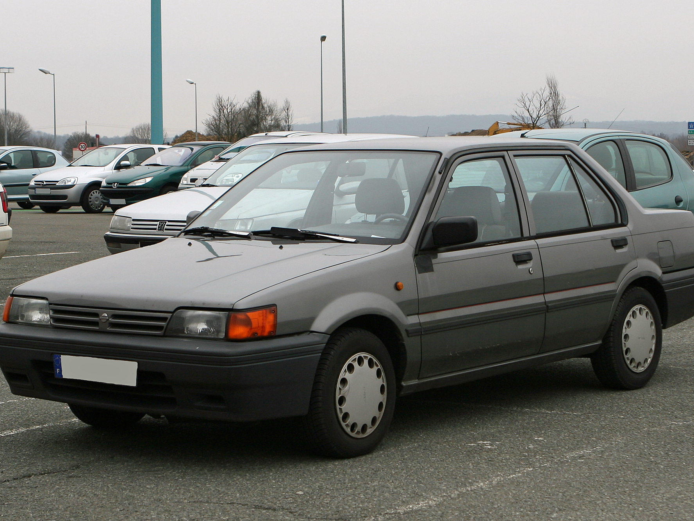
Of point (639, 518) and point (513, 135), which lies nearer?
point (639, 518)

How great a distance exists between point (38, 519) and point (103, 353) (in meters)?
0.80

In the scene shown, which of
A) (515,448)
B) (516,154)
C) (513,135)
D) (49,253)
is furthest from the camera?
(49,253)

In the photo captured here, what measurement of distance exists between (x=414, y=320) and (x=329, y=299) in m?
0.55

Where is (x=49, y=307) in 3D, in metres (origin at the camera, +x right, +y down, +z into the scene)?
(-1.34, 0.21, 4.48)

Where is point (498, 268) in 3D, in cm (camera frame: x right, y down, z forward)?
(78, 4, 515)

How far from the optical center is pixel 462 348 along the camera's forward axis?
16.3 feet

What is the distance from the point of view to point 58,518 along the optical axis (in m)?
3.69

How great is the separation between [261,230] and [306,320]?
1069 mm

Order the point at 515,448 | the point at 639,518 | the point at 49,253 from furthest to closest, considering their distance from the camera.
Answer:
the point at 49,253 → the point at 515,448 → the point at 639,518

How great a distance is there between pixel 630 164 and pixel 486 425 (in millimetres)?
5374

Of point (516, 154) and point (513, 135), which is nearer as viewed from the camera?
point (516, 154)

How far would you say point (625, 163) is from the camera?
384 inches

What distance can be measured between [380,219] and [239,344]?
4.03 feet

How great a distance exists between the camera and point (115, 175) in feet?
74.0

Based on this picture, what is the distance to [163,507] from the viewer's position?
150 inches

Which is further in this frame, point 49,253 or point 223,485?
point 49,253

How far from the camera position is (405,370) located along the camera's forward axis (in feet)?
15.4

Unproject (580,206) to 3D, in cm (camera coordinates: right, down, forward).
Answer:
(137, -32, 585)

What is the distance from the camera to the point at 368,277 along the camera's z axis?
14.8 feet

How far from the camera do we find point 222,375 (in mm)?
4031

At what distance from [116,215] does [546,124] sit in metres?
37.8

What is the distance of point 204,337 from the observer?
4109 millimetres
